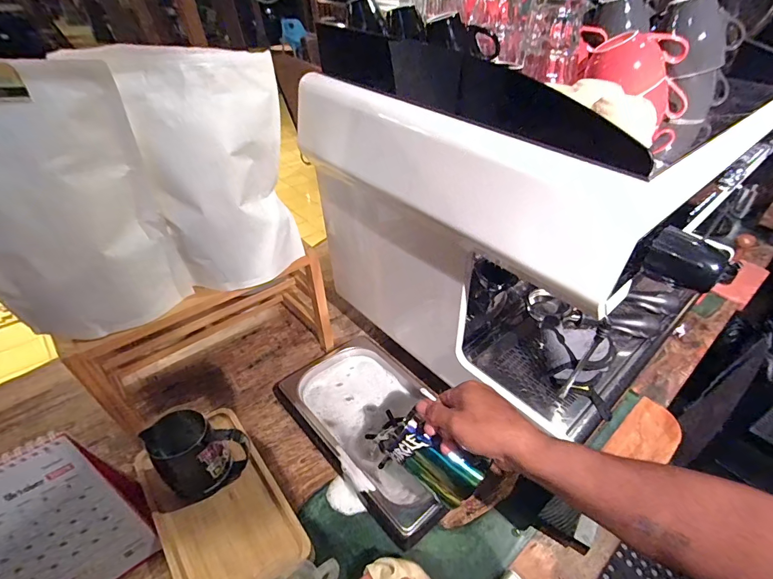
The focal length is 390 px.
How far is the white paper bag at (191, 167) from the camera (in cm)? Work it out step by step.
Edges: (113, 44), (268, 282)
Physical size ≈ 35.5 cm
Apparent size = √((268 - 113)² + (282 - 44)²) = 284 px
Distance = focal length × physical size / apparent size = 390 × 35.5 / 284 = 48.8 cm
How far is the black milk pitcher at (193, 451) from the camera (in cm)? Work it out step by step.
Edges: (164, 483), (242, 431)
Physical size ≈ 12.3 cm
Apparent size = √((242 - 164)² + (483 - 431)²) = 94 px
Distance = focal length × physical size / apparent size = 390 × 12.3 / 94 = 51.0 cm
